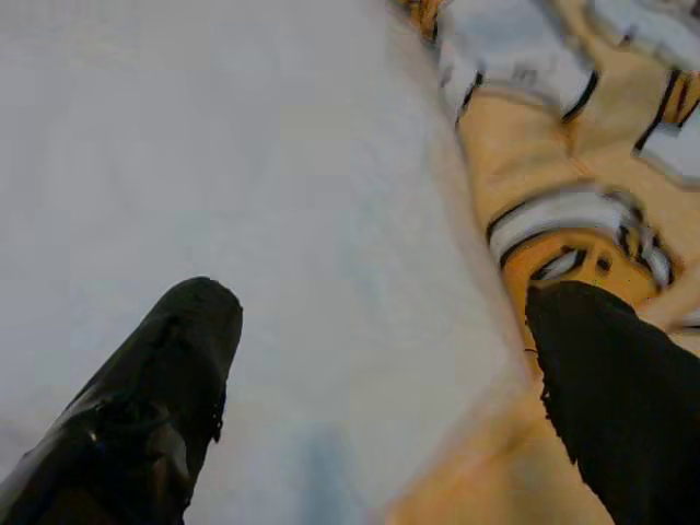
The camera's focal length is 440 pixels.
sensor-to-surface at (590,304) distance: 8.5 centimetres
sensor-to-blanket at (569,219) distance: 25.3 centimetres
sensor-to-surface at (225,127) distance: 31.1 centimetres
